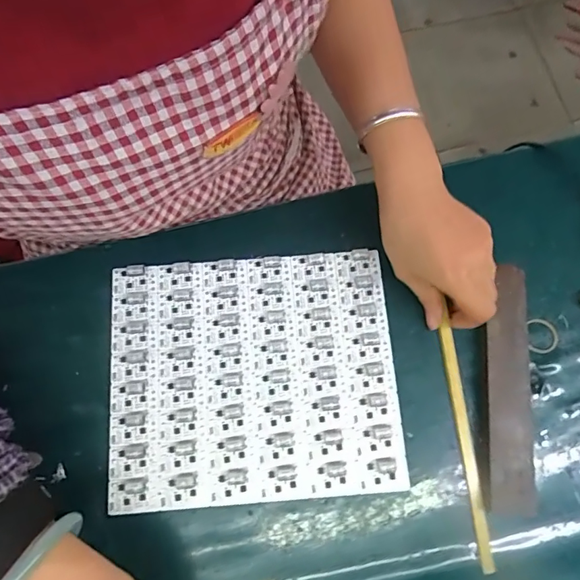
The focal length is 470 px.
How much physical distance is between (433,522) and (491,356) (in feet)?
0.466

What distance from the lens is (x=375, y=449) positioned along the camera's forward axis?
1.249 feet

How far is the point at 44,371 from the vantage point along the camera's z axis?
1.311ft

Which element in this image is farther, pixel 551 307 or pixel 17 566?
pixel 551 307

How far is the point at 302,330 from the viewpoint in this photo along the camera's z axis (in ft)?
1.336

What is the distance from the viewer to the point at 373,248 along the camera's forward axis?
423mm

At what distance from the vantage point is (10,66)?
0.204m

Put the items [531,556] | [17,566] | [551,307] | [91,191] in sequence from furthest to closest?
[551,307]
[531,556]
[17,566]
[91,191]

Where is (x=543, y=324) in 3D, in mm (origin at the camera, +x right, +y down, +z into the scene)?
(225, 31, 413)

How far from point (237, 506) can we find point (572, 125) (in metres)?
1.420

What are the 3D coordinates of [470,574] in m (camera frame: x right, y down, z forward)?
(0.140, 0.221, 0.361)

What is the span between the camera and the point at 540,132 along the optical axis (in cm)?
136.6

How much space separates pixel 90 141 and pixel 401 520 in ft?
1.145

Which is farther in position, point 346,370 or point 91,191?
point 346,370

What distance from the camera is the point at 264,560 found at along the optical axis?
1.196ft

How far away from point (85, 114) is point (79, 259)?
0.227 m

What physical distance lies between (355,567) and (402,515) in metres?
0.053

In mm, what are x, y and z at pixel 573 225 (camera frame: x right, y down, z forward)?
(270, -61, 442)

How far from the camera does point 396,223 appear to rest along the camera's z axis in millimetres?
371

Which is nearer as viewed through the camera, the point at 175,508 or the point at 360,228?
the point at 175,508

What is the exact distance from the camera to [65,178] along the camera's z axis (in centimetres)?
24.4

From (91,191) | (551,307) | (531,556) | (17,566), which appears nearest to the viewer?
(91,191)

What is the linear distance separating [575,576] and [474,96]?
1.472m
